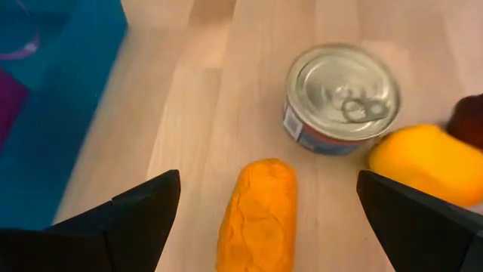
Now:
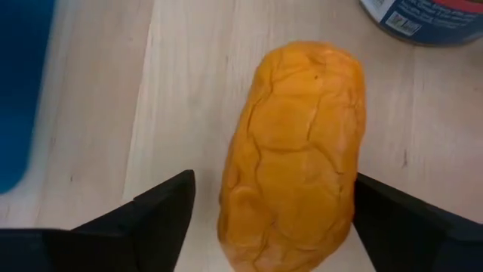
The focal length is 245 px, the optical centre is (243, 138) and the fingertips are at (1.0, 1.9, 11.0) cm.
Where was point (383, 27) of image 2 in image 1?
[299, 143]
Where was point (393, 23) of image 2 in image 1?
[303, 142]
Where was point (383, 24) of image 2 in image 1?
[298, 142]
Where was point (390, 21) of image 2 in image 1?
[301, 141]
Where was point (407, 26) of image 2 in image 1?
[309, 145]
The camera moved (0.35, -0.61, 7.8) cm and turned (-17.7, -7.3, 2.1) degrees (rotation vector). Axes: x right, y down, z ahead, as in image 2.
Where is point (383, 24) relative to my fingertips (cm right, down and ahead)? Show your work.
Match in image 1: (298, 142)
Lens distortion: small
Corrected for the turn = (298, 142) rotated by (17.7, 7.3, -2.1) degrees = (334, 60)
Disparity in x = 334 - 383 = -49 px
Pixels from centre = 334 - 243 = 91 px
Depth = (focal length · move right - pixels from centre · move ahead) / disparity = (245 · 0.35 - 91 · 7.8) / (-49) = (85.75 - 709.8) / (-49) = -624.05 / (-49) = 12.7 cm
Right of the camera ≈ 7.4 cm
Down from the camera ≈ -6.0 cm
Offset = (right, down, depth) - fingertips = (7.4, -6.0, 12.7) - (1.0, 1.9, 11.0) = (6.4, -7.9, 1.7) cm
Would closing now pinch that exact spot? no
